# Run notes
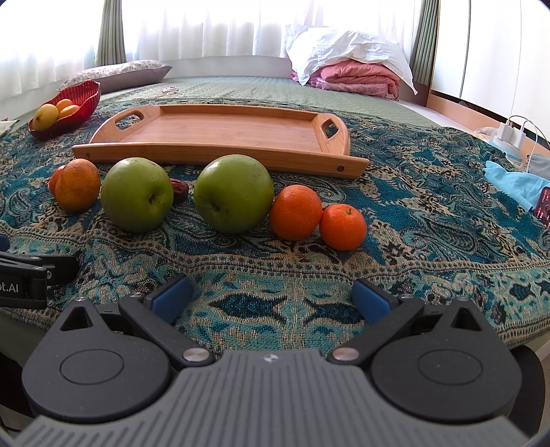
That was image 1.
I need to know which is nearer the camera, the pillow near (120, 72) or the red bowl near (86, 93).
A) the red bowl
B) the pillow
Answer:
A
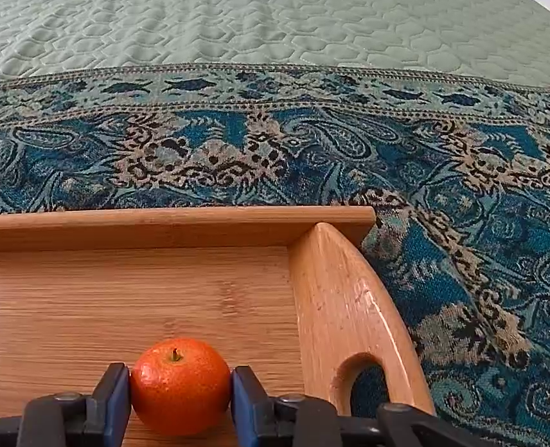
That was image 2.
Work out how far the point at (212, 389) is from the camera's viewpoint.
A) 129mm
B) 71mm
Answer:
A
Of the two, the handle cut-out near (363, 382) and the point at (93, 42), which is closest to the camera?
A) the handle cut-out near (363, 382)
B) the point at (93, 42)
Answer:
A
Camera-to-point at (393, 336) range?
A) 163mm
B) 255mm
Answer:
A
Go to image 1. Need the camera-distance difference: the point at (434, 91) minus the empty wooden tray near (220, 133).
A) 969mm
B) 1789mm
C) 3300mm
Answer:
A
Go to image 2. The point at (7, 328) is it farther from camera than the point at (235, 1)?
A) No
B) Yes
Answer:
A
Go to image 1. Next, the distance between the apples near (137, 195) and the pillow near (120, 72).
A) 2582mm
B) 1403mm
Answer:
B
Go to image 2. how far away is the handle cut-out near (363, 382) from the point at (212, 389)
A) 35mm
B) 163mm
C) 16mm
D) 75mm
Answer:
D
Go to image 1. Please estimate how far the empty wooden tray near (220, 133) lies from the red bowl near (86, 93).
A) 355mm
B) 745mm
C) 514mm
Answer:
C
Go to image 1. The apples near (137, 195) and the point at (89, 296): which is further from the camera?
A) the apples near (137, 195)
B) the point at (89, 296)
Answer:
A
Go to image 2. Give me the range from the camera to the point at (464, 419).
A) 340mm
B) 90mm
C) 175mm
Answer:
C
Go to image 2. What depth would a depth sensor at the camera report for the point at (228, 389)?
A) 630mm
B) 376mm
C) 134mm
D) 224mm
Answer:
C
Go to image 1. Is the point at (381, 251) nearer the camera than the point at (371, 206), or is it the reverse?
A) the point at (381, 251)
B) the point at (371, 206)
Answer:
A
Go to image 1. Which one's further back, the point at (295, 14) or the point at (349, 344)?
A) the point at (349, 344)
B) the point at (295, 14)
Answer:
B
